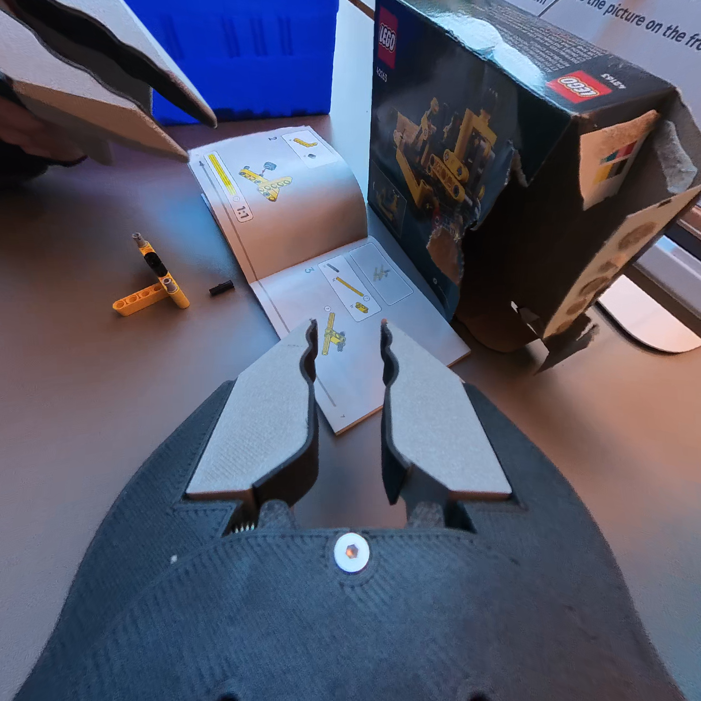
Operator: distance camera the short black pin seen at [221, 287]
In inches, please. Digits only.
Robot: 7.9
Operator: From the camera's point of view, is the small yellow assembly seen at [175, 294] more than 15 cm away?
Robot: Yep
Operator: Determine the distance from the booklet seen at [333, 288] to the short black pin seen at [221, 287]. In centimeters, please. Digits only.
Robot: 7.7
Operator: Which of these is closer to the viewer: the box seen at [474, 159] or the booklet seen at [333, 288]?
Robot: box
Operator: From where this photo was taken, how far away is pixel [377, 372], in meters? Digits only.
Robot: 0.180
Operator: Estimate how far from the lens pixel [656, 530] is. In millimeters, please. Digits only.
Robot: 148
